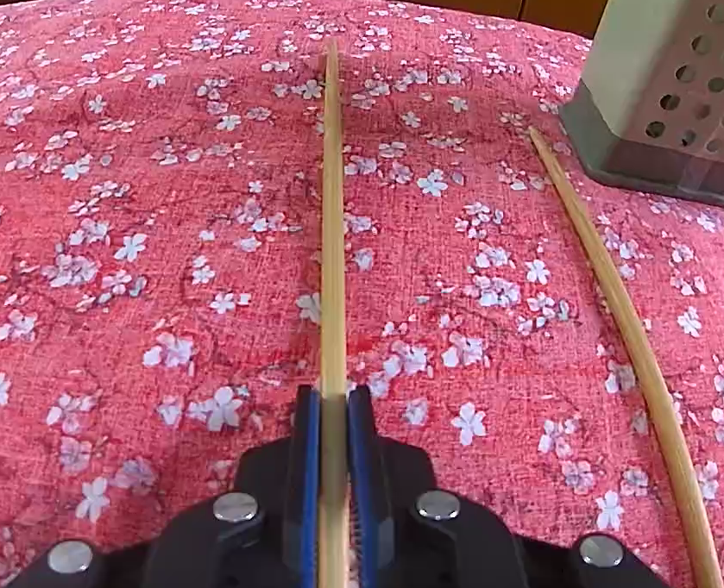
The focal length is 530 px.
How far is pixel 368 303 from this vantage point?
15.1 cm

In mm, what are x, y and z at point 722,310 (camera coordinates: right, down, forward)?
(138, 8, 169)

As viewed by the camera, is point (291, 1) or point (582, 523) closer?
point (582, 523)

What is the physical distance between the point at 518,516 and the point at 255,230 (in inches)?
4.41

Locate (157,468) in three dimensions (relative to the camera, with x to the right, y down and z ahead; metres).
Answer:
(-0.048, 0.042, 0.114)

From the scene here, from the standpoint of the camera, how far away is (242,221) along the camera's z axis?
0.164 meters

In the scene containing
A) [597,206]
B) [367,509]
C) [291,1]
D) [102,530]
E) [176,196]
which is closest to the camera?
[367,509]

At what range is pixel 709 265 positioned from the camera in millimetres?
182

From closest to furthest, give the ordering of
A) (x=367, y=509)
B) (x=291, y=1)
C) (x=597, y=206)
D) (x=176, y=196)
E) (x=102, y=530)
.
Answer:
(x=367, y=509)
(x=102, y=530)
(x=176, y=196)
(x=597, y=206)
(x=291, y=1)

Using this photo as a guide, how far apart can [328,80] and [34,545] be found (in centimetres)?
20.3

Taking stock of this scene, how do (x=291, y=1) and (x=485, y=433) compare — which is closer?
(x=485, y=433)

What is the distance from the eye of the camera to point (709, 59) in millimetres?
155

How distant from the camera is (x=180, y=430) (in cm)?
12.0

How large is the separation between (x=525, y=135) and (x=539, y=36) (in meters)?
0.120

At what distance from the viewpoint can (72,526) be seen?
10.1 cm

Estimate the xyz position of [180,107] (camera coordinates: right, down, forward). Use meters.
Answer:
(-0.073, -0.076, 0.197)

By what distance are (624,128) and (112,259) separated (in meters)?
0.194

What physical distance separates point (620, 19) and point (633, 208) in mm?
79

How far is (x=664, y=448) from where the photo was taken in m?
0.132

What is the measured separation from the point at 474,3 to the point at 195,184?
4.389ft

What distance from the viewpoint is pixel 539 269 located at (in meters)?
0.169

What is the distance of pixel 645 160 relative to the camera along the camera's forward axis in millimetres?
199

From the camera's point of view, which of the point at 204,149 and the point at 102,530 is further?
the point at 204,149
